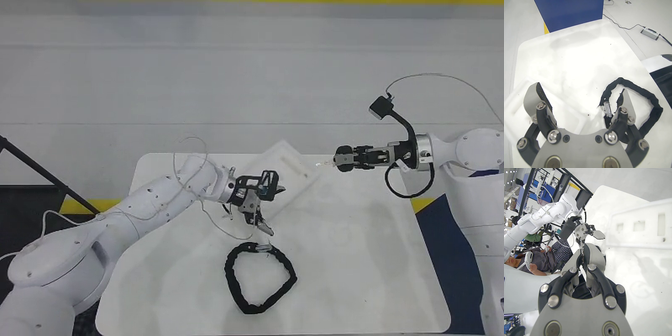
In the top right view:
quick q: the tray at column 509, row 109 under 20 inches from the cam? Format: JSON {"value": true}
Tell me which of the spot at column 608, row 118 and the spot at column 637, row 80 sits nearer to the lens. Format: JSON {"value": "spot at column 608, row 118"}
Looking at this photo, what's the depth of the spot at column 592, row 74, in inches? Format: JSON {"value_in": 13.2}
